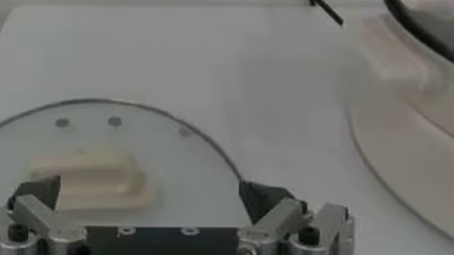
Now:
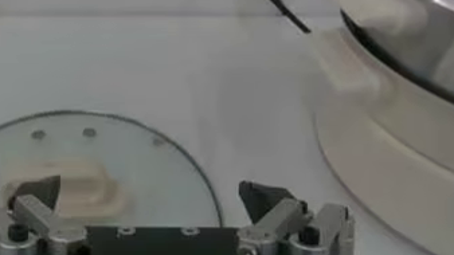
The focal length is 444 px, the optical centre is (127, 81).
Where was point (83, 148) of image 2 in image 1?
[109, 137]
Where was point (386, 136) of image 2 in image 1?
[432, 128]
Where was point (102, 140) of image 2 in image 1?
[128, 129]
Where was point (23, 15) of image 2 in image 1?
[45, 4]
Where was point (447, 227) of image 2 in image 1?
out of view
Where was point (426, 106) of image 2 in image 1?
out of view
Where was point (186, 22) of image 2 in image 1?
[211, 12]
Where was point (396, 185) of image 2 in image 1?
[442, 181]
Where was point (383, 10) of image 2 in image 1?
out of view
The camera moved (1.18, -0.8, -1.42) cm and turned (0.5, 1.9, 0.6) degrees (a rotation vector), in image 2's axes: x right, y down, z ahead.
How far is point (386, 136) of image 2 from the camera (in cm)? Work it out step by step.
In image 1: (432, 128)
Lens distortion: small
With the camera's turn undone = (432, 128) rotated by (-0.5, -1.9, -0.6) degrees = (412, 128)
Shift in x = 412 - 386 = 26 px
Pixels from centre = 412 - 127 = 285 px
Depth = (focal length * move right - pixels from centre * move ahead) / shift = (444 * 1.18 - 285 * (-1.42)) / 26 = (523.92 - (-404.7)) / 26 = 928.62 / 26 = 35.7 cm
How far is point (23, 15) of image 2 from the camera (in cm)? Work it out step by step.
In image 1: (45, 4)
Lens distortion: small
With the camera's turn undone = (45, 4) rotated by (-0.5, -1.9, -0.6) degrees = (29, 8)
Shift in y = 8 - 15 = -7 px, too small to triangulate
Depth ~ 67.8 cm
